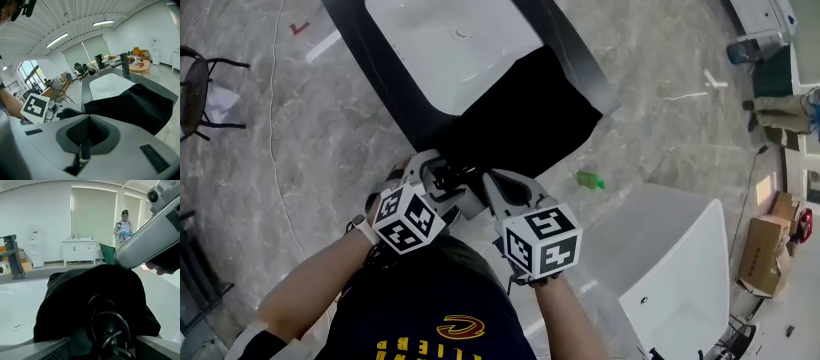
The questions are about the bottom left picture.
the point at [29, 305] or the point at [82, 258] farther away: the point at [82, 258]
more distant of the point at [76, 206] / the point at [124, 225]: the point at [76, 206]
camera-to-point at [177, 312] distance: 0.65 m
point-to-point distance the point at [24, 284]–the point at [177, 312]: 1.17 m
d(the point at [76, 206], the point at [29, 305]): 3.61 m
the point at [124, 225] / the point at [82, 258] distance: 1.57 m
